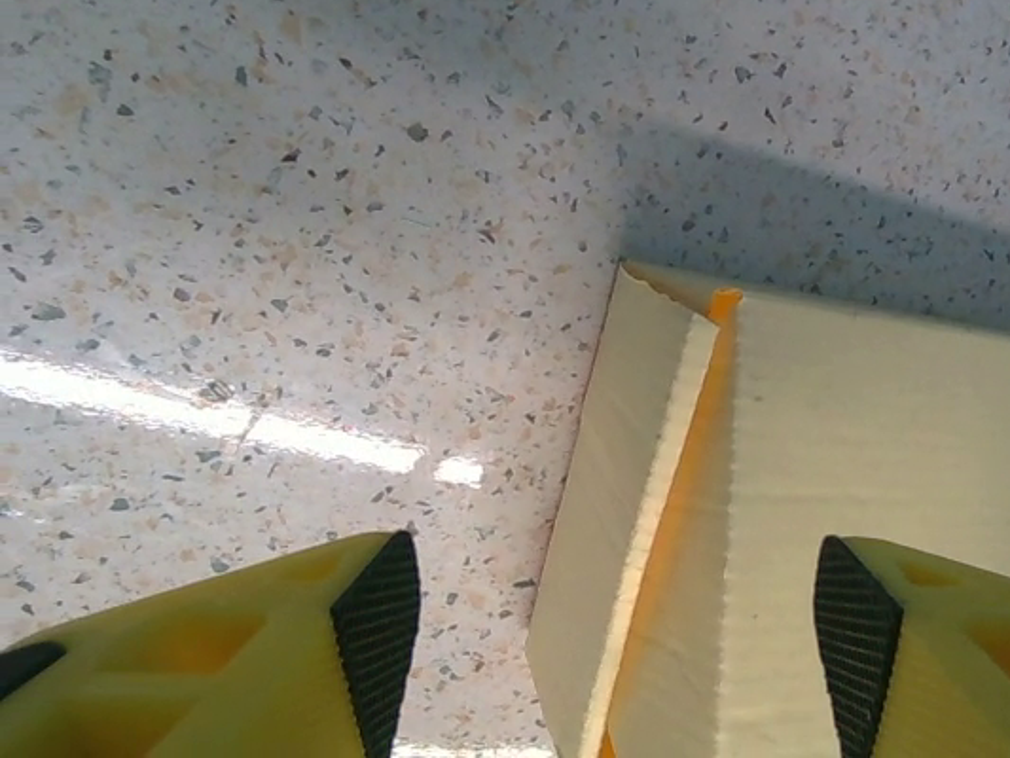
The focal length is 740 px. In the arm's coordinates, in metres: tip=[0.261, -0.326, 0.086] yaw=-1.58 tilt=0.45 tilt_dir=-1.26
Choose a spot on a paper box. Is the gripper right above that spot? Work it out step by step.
Paper box: pixel (760, 421)
Where the gripper would land: (473, 358)
Offset right in the picture: about 0.042 m
Offset up in the picture: about -0.002 m
Picture right, in the arm's axes = (cos(yaw), sin(yaw)) = (cos(-1.58), sin(-1.58)) = (-0.009, -1.000)
Picture up, in the arm's axes = (-sin(yaw), cos(yaw)) = (1.000, -0.009)
Move = offset right * picture right + offset up * picture up = 0.042 * (-0.009, -1.000) + (-0.002) * (1.000, -0.009) = (-0.002, -0.042) m
Target = tip + move = (0.261, -0.326) + (-0.002, -0.042) = (0.259, -0.368) m
Distance to move = sqrt((-0.002)^2 + (-0.042)^2) = 0.042 m
Lined up (within 0.02 m)? 0.042 >= 0.02, so no
